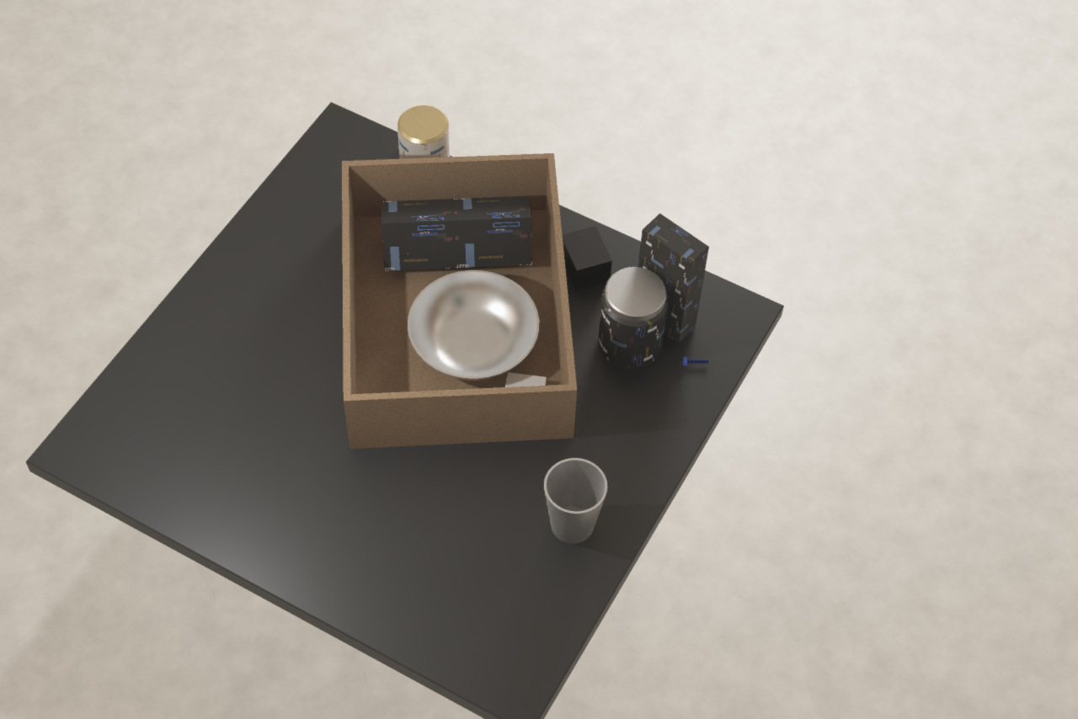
Q: If I drew a straight line from the cup seen at <574, 494> to the box seen at <675, 271>, how long would it be? A rough figure will do.
A: 0.3 meters
Q: Measured side to side, is the jar larger than 0.06 meters?
A: yep
Q: Could you estimate how far the box seen at <675, 271> is from the camera? A rough figure will do.
A: 2.3 meters
Q: Work out how far the jar is from the camera's viewpoint. A rough figure will do.
A: 2.3 meters
